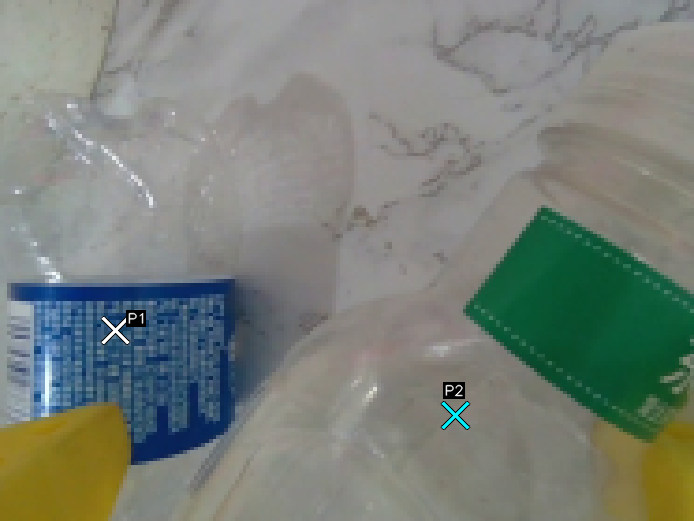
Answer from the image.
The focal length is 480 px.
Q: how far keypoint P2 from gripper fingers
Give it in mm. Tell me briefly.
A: Around 23 mm, I'd say.
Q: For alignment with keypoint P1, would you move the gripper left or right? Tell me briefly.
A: Confirmed: left.
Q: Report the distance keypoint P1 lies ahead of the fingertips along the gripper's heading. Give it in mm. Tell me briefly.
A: About 19 mm, forward only.
